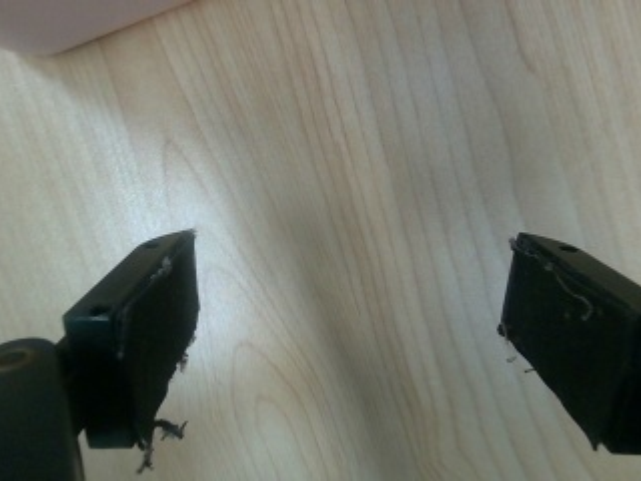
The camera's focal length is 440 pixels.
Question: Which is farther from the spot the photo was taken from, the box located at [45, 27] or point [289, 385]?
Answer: point [289, 385]

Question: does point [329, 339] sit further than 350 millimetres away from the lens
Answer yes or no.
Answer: no

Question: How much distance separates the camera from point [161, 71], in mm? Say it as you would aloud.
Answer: one hundred forty-three millimetres

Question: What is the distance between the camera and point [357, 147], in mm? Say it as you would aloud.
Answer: one hundred fifty millimetres

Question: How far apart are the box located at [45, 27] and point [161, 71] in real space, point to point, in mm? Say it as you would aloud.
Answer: thirty-four millimetres

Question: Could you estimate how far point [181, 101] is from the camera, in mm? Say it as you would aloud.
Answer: one hundred forty-five millimetres

